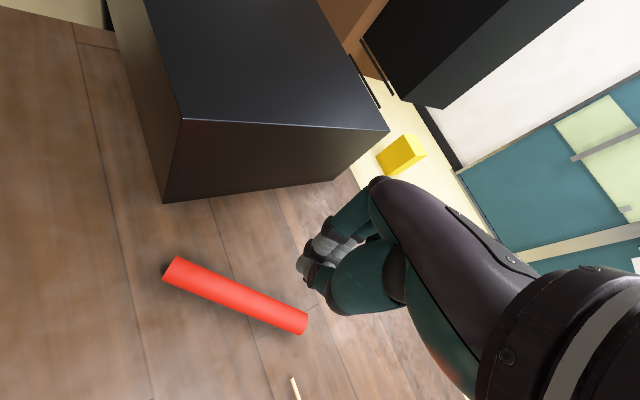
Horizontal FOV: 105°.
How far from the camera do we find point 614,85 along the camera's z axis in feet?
7.081

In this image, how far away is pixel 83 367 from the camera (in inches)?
10.60

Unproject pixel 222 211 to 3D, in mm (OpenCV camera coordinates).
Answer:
(-172, 20, 436)

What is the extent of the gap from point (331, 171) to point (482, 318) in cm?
51.2

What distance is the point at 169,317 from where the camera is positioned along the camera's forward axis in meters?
0.329

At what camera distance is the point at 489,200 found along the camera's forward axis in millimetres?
2994

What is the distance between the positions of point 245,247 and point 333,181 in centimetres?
29.5

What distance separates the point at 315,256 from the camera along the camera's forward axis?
7.00 inches

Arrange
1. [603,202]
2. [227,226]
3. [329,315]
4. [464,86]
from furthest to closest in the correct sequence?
[603,202]
[464,86]
[329,315]
[227,226]

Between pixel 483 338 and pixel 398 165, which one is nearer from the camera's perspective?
pixel 483 338

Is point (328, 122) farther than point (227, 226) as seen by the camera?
No

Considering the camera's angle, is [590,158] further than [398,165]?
Yes

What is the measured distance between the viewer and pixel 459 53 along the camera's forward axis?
1135mm

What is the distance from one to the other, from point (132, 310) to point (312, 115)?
1.156 feet

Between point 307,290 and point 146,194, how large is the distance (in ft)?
1.019

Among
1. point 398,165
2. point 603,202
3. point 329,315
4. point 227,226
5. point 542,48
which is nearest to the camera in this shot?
point 227,226

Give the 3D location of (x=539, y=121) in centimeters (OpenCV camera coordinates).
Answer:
(234.1, -83.7, 264.2)

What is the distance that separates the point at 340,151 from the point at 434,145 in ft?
10.726

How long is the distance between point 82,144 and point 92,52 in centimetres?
19.7

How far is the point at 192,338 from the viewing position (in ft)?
1.093

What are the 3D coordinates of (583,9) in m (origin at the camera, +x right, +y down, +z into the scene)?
(2.453, -1.773, 2.305)

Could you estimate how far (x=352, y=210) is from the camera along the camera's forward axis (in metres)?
0.151

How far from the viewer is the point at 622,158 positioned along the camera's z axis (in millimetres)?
2190
